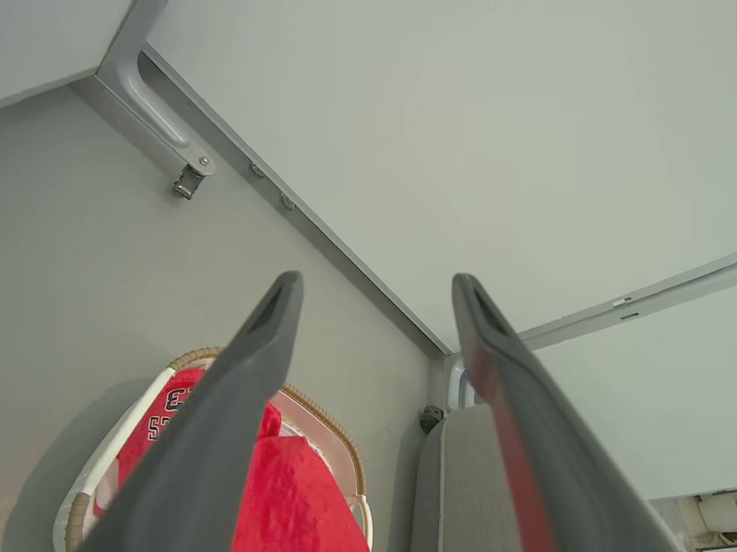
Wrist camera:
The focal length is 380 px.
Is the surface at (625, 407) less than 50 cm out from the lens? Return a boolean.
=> false
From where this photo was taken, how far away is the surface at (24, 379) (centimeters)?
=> roughly 38.5 cm
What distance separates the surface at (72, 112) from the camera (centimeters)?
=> roughly 53.7 cm
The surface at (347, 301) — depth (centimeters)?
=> roughly 86.1 cm
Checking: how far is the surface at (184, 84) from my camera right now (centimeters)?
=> roughly 63.1 cm
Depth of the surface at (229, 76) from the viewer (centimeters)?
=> roughly 61.0 cm
